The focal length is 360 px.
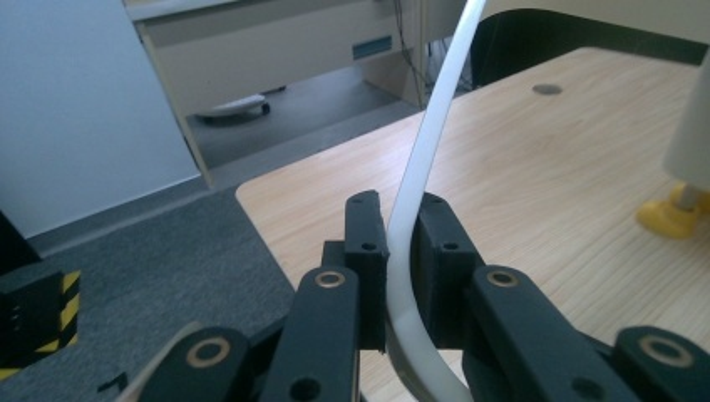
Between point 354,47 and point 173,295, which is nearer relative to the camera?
point 173,295

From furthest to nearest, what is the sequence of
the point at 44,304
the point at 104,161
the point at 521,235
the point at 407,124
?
the point at 104,161
the point at 44,304
the point at 407,124
the point at 521,235

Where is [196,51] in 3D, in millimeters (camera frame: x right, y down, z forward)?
(-570, -535, 1293)

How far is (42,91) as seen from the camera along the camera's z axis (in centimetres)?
110.6

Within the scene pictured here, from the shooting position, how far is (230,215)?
1391 mm

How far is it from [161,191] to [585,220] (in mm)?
1474

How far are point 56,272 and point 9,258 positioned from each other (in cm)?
14.4

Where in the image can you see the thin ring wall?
(411,226)

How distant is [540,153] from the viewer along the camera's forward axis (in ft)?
1.584

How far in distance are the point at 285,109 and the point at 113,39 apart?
1.006 meters

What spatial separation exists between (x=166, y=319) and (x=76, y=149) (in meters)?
0.680

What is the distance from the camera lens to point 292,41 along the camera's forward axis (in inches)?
56.99

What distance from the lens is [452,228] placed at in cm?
8.7

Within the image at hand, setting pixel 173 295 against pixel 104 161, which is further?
pixel 104 161

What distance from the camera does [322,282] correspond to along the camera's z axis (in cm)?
7.3

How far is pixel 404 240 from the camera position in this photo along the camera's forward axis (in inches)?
3.60

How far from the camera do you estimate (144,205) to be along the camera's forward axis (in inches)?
56.48

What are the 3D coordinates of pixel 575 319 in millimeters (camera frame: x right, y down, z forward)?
(178, 96, 293)
